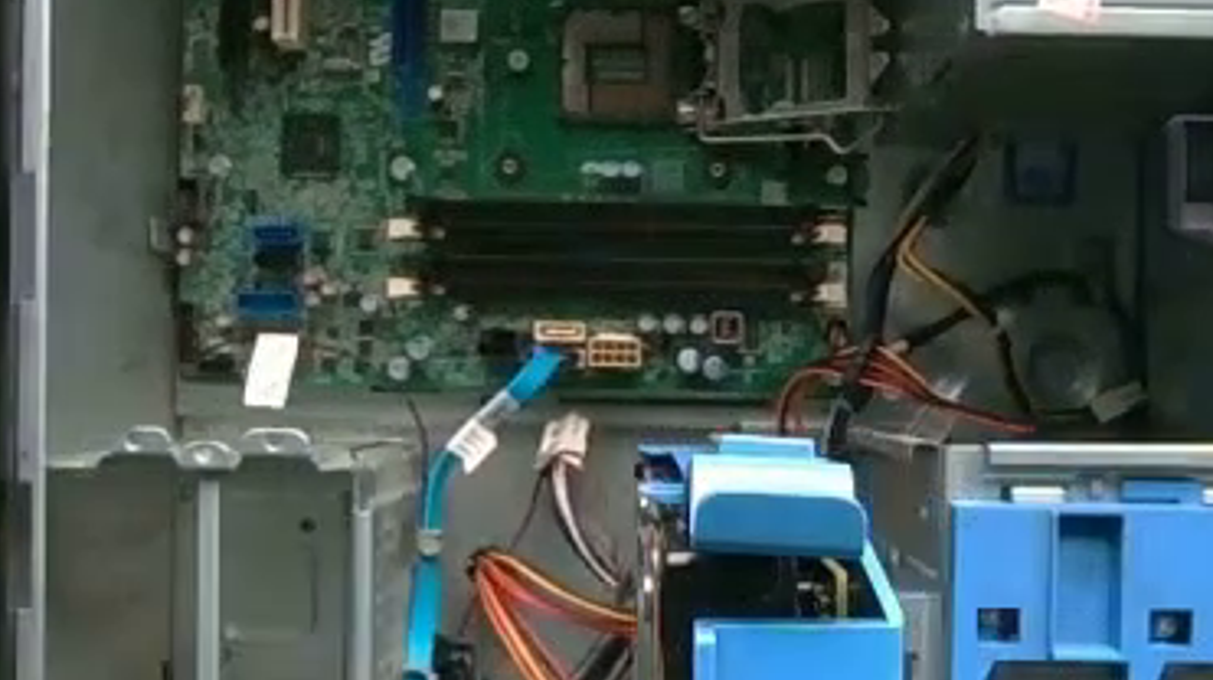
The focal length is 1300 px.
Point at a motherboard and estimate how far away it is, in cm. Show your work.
Pixel: (537, 60)
Endpoints: (185, 43), (874, 80)
Apparent size = sqrt((874 - 185)^2 + (80 - 43)^2) = 690 px
True size: about 24.6 cm
Depth = focal length * true size / apparent size = 1300 * 24.6 / 690 = 46.3 cm
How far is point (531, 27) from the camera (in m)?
0.464
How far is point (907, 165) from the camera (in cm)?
47.6
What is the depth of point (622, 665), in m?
0.422
